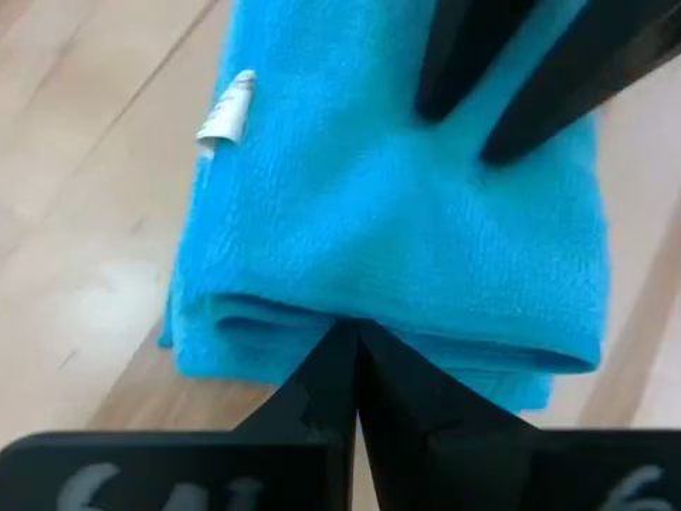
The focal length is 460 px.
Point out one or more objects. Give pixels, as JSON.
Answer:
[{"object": "white label", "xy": [229, 110]}]

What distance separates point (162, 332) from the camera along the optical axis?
121mm

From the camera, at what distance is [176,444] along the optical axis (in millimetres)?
33

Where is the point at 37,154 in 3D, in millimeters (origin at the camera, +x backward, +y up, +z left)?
(-126, 29, 87)

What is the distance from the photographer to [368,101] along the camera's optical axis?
4.63 inches

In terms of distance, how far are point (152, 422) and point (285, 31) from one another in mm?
107

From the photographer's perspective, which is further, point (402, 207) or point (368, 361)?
point (402, 207)

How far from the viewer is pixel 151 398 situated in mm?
117

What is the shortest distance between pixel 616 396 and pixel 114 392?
0.470ft

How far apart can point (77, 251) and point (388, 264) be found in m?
0.085

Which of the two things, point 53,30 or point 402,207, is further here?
point 53,30

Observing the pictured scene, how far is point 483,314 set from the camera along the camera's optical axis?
106 mm

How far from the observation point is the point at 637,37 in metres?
0.090

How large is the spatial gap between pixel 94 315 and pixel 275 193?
61 mm

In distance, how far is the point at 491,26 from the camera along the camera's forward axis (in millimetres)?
109

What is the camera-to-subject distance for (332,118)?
11.4 cm

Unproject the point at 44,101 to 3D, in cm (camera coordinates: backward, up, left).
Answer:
(-13.0, 4.6, 8.8)

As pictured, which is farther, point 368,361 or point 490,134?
point 490,134
